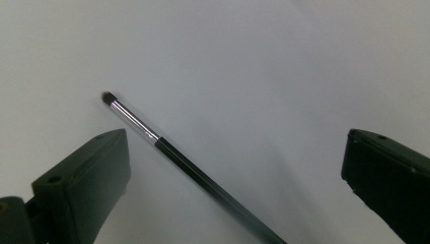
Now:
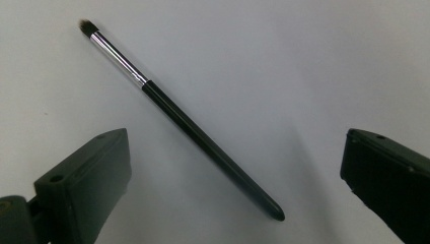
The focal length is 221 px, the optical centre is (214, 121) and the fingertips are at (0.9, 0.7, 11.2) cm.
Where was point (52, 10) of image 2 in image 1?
[79, 86]
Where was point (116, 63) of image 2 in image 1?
[131, 125]
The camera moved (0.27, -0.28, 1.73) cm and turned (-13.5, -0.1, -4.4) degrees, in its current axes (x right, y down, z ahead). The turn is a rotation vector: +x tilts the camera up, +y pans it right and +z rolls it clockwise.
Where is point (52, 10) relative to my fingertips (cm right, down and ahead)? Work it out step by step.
Same point in image 1: (79, 86)
Lens distortion: small
Corrected for the turn = (79, 86) rotated by (13.5, 0.1, 4.4) degrees = (75, 18)
Shift in x = 75 − 52 = 23 px
Pixels from centre = 75 − 214 = -139 px
Depth = (focal length × move right − pixels from centre × move ahead) / shift = (221 × 0.27 − (-139) × 1.73) / 23 = (59.67 − (-240.47)) / 23 = 300.14 / 23 = 13.0 cm
Right of the camera ≈ -9.7 cm
Down from the camera ≈ -6.6 cm
Offset = (right, down, depth) − fingertips = (-9.7, -6.6, 13.0) − (0.9, 0.7, 11.2) = (-10.6, -7.3, 1.8) cm
Between the fingers? no
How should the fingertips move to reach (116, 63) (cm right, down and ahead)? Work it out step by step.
Same point in image 1: (131, 125)
Lens distortion: small, but the shift is too small to rely on once the turn is undone
Depth ≈ 12.5 cm
Right of the camera = (x − centre x) × depth / focal length = (116 − 214) × 12.5 / 221 = -5.5 cm
Down from the camera = (y − centre y) × depth / focal length = (63 − 121) × 12.5 / 221 = -3.3 cm
Offset = (right, down, depth) − fingertips = (-5.5, -3.3, 12.5) − (0.9, 0.7, 11.2) = (-6.4, -4.0, 1.3) cm
Between the fingers? no
